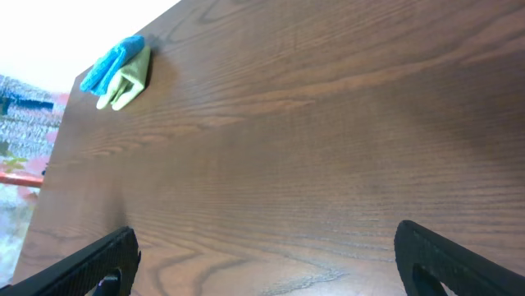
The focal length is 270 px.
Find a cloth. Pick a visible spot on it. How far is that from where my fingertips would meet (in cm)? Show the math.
Where the fingertips would meet: at (259, 245), depth ≈ 9.5 cm
Cloth: at (95, 82), depth ≈ 58.8 cm
Forward = object depth - fingertip depth = 58.8 - 9.5 = 49.3 cm
Right of the fingertips ≈ -36.6 cm
Down from the fingertips ≈ -17.8 cm
Total distance = √(forward² + right² + down²) = √(49.3² + (-36.6)² + (-17.8)²) = 63.9 cm
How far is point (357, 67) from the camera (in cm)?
28.7
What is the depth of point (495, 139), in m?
0.20
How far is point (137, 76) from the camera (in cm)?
56.3
